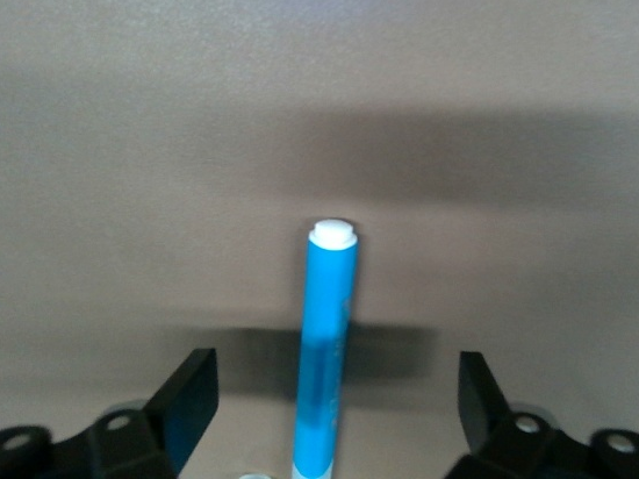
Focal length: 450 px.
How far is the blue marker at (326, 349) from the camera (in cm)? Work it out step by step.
Actual size ≈ 1.5 cm
Edges: (300, 348), (344, 351)
Apparent size = √((344 - 300)² + (351 - 348)²) = 44 px
Distance = focal length · actual size / apparent size = 450 · 1.5 / 44 = 15.3 cm
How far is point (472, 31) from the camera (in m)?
0.132
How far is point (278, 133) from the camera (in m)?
0.141
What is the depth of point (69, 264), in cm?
15.3
